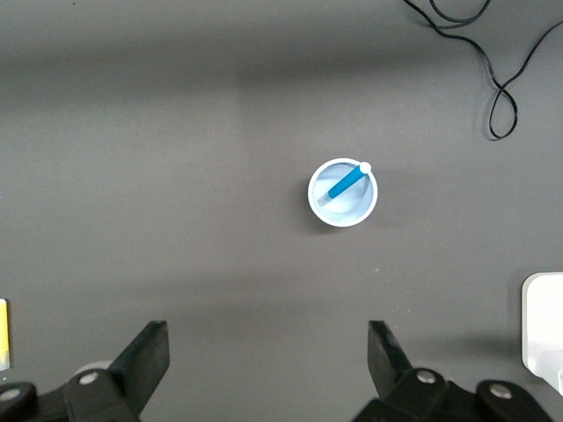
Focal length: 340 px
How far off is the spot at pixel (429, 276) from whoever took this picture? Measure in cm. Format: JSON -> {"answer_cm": 55.2}
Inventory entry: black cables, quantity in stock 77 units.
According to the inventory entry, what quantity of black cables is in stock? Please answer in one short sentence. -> There are 77 units in stock.
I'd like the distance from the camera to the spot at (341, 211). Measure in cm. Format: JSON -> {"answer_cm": 53.8}
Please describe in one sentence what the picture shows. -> The picture shows a grey surface holding a small round white container with a blue and white stick-like object in it, a black cable, a partly visible white object at the right and a yellow item at the left edge, with two black gripper fingers at the bottom.
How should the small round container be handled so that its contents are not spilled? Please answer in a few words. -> Grip it gently and keep it level.
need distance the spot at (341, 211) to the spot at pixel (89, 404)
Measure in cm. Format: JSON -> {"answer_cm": 47.1}
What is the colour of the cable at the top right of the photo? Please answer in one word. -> Black
